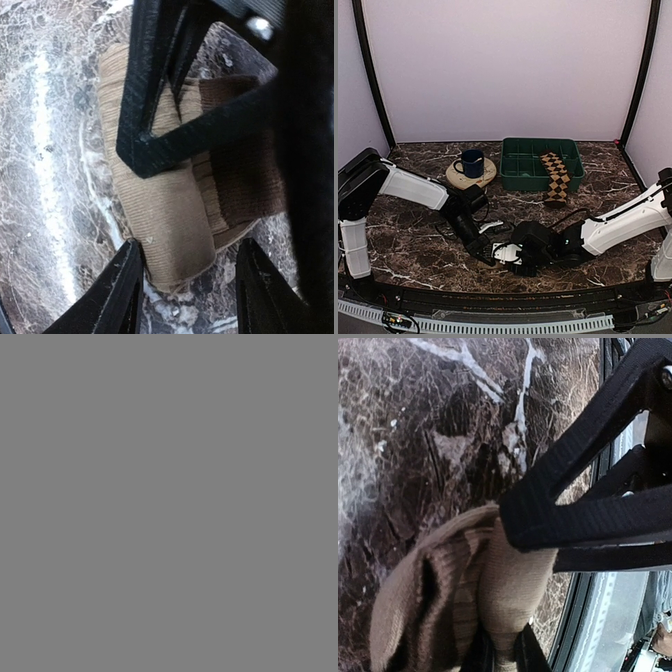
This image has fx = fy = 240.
**Question:** Alignment to the bundled sock at (159, 202), two components please: lateral and vertical. [inches]
**Answer:** Shift 0.4 inches left and 1.4 inches up.

**Question:** In this picture, how far from the camera is the bundled sock at (159, 202)? [inches]
**Answer:** 3.5 inches or so.

